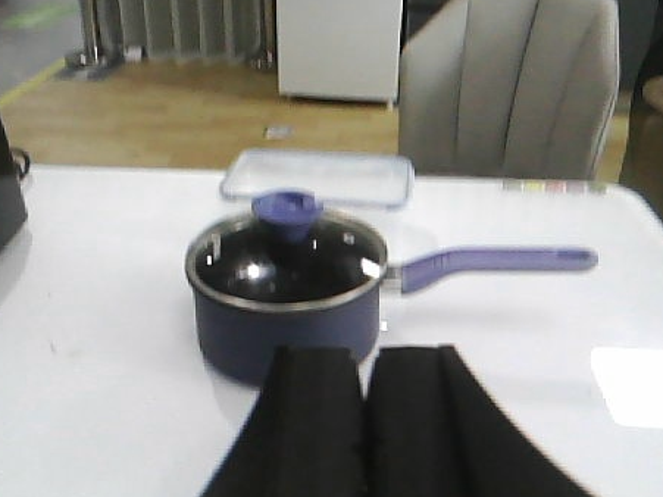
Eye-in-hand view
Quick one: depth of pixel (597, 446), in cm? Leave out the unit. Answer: 56.5
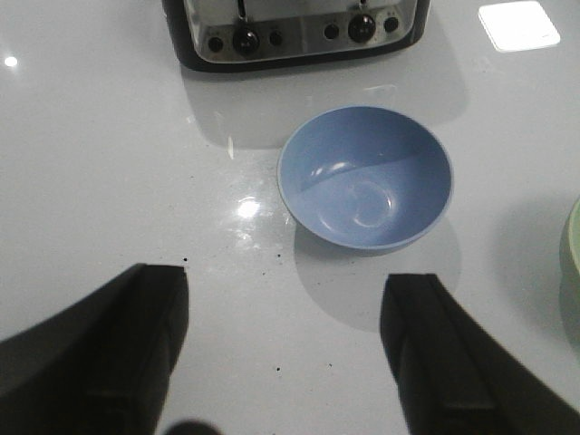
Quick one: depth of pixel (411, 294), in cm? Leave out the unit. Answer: 10.1
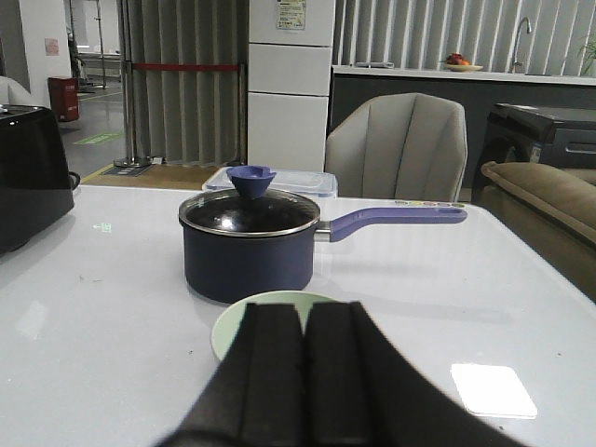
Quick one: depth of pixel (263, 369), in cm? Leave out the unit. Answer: 9.0
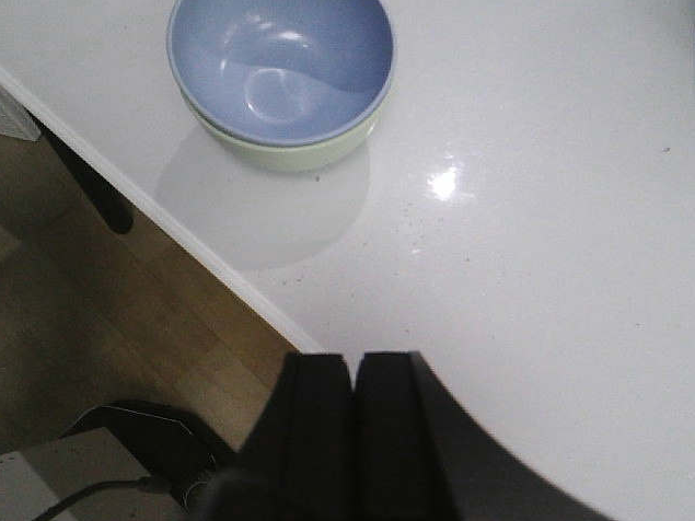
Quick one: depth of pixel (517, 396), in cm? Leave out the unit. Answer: 30.7
